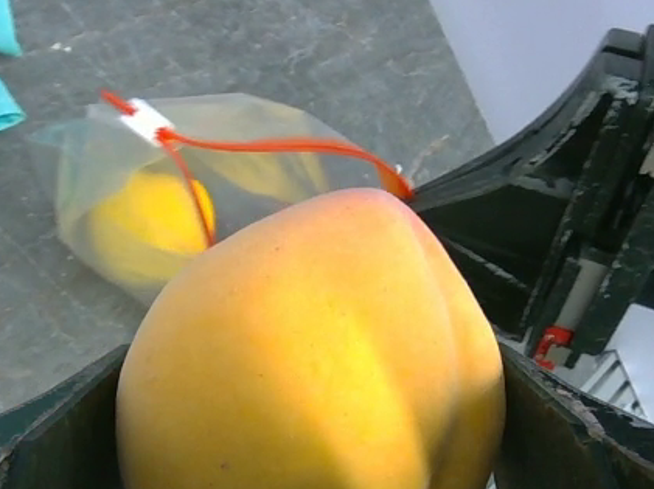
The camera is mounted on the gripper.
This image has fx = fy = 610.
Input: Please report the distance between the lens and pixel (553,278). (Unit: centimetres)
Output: 20.0 cm.
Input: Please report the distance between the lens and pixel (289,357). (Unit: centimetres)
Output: 9.9 cm.
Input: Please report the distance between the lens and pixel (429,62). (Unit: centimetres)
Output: 71.5 cm.
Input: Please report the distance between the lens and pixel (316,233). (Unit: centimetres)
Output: 11.0 cm.
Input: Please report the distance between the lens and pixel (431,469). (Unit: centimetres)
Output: 10.1 cm.
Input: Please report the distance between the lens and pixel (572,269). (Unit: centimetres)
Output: 18.8 cm.
